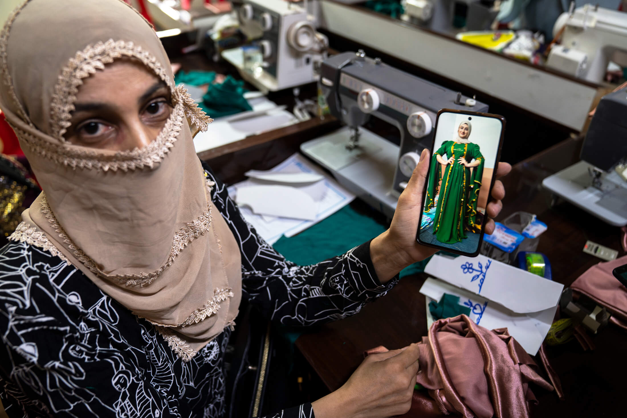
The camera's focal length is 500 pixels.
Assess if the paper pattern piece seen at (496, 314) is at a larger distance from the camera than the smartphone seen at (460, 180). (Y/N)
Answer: Y
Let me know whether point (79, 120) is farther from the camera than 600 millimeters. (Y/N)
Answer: N
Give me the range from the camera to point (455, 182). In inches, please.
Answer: Depth: 22.4 inches.
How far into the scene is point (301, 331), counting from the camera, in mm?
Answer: The camera is 683 millimeters from point (301, 331).
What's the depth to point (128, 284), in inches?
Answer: That's 19.5 inches.
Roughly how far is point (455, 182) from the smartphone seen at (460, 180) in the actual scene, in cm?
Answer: ~0.6 centimeters
